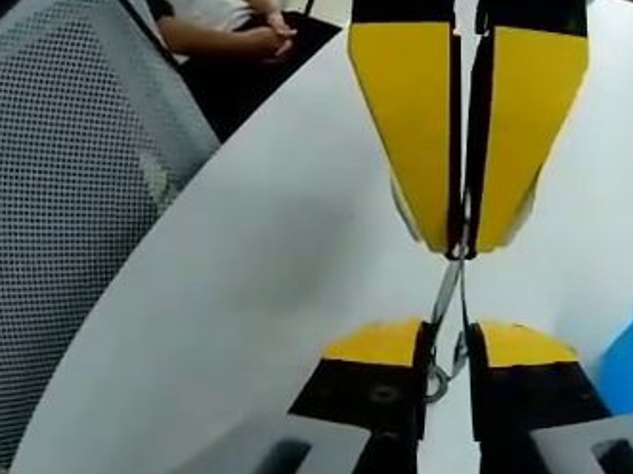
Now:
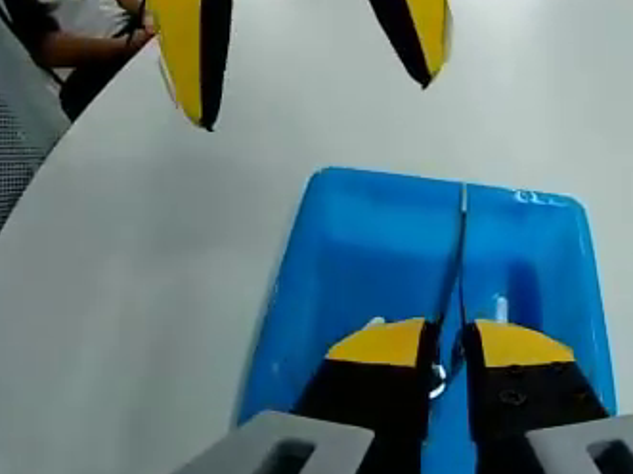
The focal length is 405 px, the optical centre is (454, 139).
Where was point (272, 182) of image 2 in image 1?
[523, 267]
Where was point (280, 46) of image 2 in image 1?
hidden
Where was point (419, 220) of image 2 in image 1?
out of view
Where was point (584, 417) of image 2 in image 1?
on the gripper
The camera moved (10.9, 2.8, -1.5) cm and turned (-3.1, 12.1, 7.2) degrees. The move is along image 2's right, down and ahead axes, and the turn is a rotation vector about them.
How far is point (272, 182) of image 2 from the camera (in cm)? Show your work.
In image 1: (523, 267)
Lens distortion: too large to triangulate
Depth by eye ≈ 22.5 cm
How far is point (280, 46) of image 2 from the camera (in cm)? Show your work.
In image 1: hidden, so can't triangulate
Depth by eye ≈ 33.7 cm
